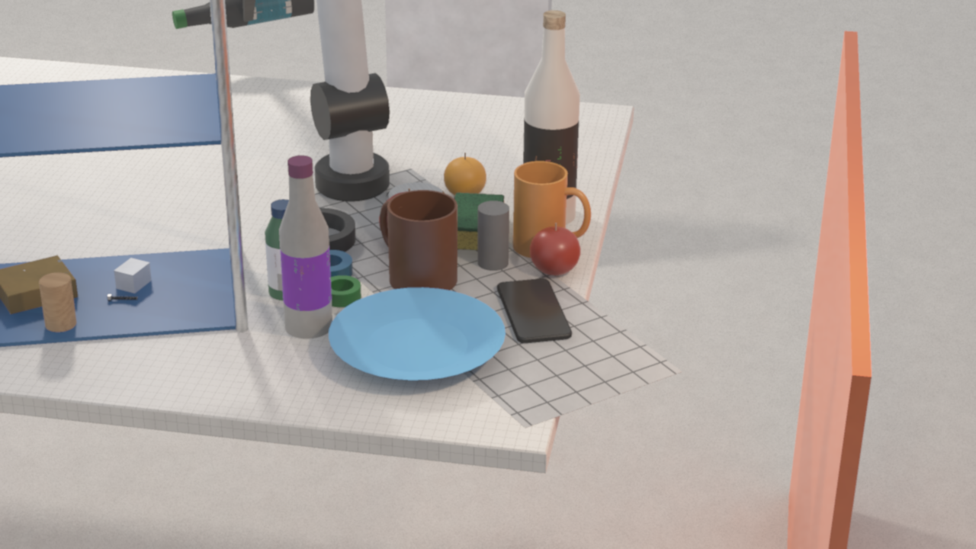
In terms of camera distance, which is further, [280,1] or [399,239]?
[280,1]

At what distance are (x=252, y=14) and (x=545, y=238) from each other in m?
0.81

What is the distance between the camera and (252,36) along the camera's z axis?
4984 millimetres

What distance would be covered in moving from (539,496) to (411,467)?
252mm

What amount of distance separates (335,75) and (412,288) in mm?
376

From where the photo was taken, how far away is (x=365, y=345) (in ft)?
6.74

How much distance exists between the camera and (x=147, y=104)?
2.06 metres

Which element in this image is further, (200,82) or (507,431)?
(200,82)

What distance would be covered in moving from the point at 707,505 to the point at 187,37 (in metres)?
2.60

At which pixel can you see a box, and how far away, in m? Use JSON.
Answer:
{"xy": [26, 283], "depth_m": 2.127}

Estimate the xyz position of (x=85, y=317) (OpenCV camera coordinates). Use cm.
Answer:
(-50.8, 5.4, 210.7)

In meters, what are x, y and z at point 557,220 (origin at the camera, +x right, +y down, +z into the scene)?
(0.094, -0.072, 2.240)

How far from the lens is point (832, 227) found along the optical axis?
7.903ft

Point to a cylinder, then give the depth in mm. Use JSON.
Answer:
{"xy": [57, 302], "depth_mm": 2054}

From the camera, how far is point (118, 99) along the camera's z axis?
2.07 m

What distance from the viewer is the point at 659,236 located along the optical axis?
3903mm

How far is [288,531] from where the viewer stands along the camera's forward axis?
9.638 ft

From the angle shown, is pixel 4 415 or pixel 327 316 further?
pixel 4 415

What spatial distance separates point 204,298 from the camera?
2.15 meters
